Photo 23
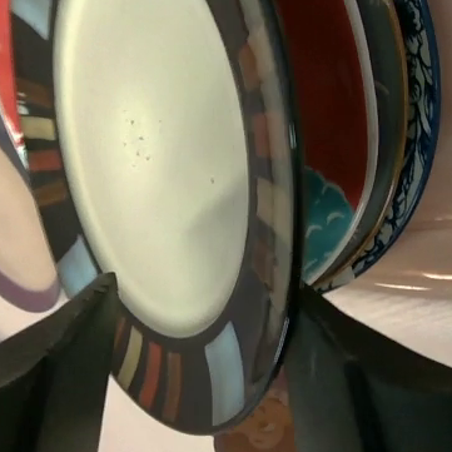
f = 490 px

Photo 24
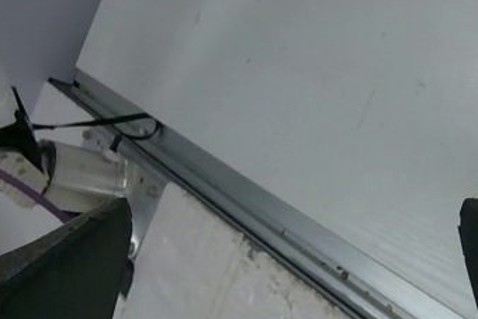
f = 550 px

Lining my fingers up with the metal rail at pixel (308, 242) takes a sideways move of 0.9cm right.
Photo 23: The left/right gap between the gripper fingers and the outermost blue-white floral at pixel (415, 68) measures 7.7cm right.
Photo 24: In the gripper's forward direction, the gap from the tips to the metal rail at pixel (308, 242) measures 11.9cm.
